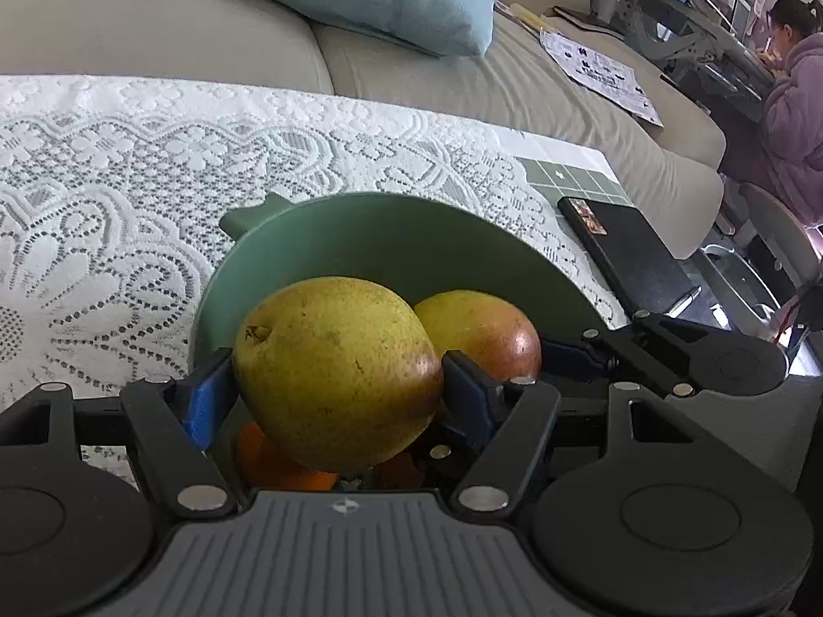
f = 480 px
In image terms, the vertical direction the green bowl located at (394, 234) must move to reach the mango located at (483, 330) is down.
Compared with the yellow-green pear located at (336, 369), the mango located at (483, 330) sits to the right in the photo.
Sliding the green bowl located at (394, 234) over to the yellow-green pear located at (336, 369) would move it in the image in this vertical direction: down.
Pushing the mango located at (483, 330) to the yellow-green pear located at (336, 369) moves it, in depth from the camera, closer
